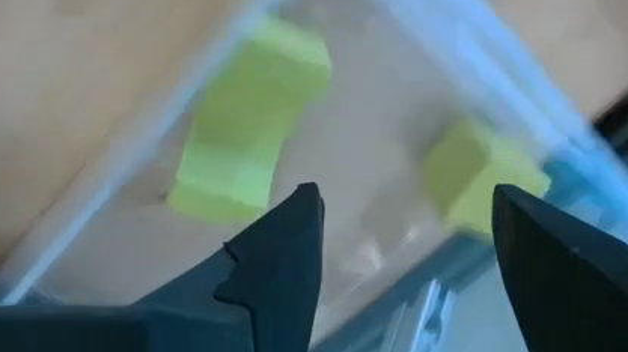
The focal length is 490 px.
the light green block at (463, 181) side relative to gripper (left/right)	right
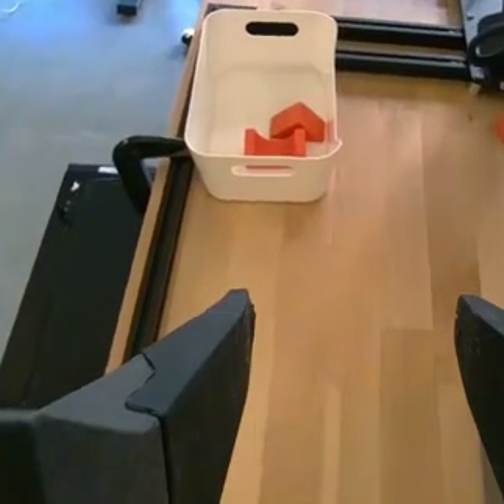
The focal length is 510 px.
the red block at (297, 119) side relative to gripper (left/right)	left
